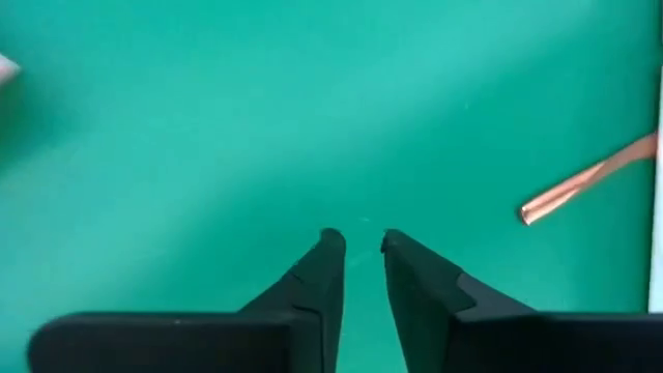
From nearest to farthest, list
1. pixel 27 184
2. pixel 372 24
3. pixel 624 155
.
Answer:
pixel 27 184, pixel 372 24, pixel 624 155

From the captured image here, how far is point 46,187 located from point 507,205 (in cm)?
28.2

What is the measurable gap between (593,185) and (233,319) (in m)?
0.308

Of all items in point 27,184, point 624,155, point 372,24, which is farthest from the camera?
point 624,155

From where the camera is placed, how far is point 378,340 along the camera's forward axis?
21.5cm

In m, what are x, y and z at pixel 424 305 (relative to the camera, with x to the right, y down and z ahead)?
(0.020, 0.025, 0.073)

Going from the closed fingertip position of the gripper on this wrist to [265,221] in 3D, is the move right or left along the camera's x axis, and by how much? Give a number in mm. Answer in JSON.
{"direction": "left", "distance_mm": 51}

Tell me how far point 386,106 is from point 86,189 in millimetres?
180

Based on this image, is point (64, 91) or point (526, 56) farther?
point (526, 56)

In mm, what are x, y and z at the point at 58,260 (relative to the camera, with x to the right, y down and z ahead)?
(-144, 37, 174)

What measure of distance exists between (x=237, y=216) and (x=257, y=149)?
4.1 centimetres

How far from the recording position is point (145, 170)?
0.605ft

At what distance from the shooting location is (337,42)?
211mm

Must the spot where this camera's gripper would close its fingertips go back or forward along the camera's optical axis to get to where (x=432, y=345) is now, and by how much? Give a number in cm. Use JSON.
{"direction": "back", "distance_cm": 4.1}

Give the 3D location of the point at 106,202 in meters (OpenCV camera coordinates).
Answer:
(-0.123, 0.007, 0.179)

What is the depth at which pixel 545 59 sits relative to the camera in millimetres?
249

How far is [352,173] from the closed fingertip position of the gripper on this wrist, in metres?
0.107

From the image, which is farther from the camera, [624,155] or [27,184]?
[624,155]

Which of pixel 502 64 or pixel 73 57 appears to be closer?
pixel 73 57

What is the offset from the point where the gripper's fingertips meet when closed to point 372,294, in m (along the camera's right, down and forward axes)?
(0.014, 0.048, 0.105)

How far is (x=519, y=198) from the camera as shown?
242mm

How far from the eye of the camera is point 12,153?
0.556 ft

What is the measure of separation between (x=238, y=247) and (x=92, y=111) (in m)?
0.107

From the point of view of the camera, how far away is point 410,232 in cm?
22.1

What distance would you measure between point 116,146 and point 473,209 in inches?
8.84

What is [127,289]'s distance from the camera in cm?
18.1

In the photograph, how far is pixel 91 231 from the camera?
6.98 inches
